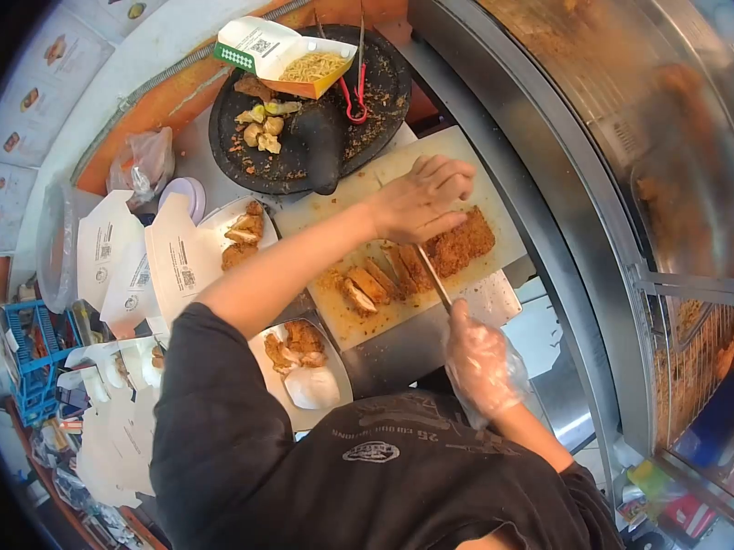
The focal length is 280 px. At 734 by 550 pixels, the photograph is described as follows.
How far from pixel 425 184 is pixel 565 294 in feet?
1.16

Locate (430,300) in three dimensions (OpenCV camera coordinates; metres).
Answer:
(0.097, 0.040, 0.428)

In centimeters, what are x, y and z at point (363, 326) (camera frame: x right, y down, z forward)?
(-0.5, 8.1, 43.8)

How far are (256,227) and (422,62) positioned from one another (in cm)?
43.3

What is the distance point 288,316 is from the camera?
0.46 metres

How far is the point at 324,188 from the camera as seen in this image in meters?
0.36

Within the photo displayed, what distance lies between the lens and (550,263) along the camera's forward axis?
425 millimetres

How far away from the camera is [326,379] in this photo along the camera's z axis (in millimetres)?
424

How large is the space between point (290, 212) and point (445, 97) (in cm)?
34.8

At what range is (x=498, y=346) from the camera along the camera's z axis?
0.980ft

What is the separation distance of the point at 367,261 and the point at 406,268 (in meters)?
0.06

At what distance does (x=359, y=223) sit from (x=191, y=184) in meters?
0.38

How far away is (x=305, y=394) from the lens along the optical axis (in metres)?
0.42

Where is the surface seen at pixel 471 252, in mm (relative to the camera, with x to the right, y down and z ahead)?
(154, -33, 400)

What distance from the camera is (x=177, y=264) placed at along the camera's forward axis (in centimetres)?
34.8

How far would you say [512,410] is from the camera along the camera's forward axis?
0.880 ft

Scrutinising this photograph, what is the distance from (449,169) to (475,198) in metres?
0.17

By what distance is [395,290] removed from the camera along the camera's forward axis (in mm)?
423
